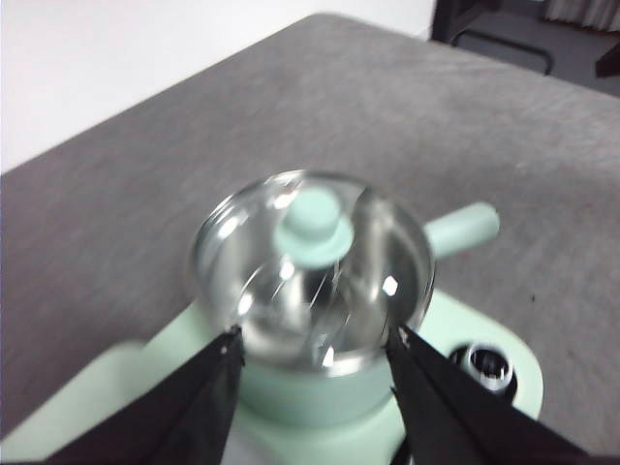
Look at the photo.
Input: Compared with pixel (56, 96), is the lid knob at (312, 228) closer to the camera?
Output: yes
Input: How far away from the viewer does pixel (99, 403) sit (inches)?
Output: 10.7
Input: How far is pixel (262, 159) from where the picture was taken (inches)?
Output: 23.3
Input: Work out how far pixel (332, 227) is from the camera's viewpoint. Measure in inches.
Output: 10.4
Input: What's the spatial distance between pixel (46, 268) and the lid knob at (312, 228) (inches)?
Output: 13.5
